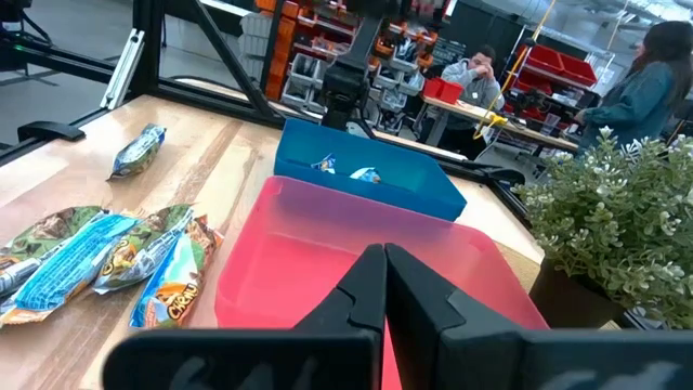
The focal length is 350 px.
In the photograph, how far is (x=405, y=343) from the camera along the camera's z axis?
0.077m

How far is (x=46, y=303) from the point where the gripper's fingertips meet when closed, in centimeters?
23.2

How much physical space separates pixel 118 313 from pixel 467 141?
2.559m

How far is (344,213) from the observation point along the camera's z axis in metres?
0.380

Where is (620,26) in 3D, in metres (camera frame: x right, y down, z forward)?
(2.937, -1.830, 3.738)

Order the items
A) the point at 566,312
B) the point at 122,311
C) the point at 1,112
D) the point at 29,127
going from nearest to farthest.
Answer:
1. the point at 122,311
2. the point at 566,312
3. the point at 29,127
4. the point at 1,112

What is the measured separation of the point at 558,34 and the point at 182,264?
4689mm

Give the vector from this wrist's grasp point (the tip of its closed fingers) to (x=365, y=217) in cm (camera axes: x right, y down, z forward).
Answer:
(0.8, 0.4, 27.4)

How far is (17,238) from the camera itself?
255 mm

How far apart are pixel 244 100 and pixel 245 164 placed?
22.1cm

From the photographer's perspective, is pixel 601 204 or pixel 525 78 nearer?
pixel 601 204

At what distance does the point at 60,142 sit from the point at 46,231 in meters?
0.201

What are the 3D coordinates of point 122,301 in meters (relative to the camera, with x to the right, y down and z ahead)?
(-0.168, 0.078, 0.259)

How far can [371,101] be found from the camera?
2161mm

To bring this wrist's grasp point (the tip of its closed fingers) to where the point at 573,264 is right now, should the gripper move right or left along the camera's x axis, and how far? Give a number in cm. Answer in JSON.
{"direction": "right", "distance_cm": 19.3}

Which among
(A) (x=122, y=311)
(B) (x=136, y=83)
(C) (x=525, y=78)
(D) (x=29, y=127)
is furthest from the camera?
(C) (x=525, y=78)

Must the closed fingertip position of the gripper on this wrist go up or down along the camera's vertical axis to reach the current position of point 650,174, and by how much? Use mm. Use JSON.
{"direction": "up", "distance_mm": 36}

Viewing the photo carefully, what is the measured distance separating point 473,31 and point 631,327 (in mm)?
3779

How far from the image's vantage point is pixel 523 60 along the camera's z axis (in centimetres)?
349.0

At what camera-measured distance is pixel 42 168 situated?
36.1cm

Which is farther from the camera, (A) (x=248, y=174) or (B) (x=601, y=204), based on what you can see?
(A) (x=248, y=174)

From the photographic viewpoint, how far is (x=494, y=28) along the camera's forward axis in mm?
3555

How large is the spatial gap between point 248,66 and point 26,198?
225.4 centimetres

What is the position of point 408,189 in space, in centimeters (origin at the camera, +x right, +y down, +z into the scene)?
(10.2, -1.3, 59.0)

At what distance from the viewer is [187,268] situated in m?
0.280

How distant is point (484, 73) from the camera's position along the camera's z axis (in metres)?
2.378

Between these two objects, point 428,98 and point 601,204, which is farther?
point 428,98
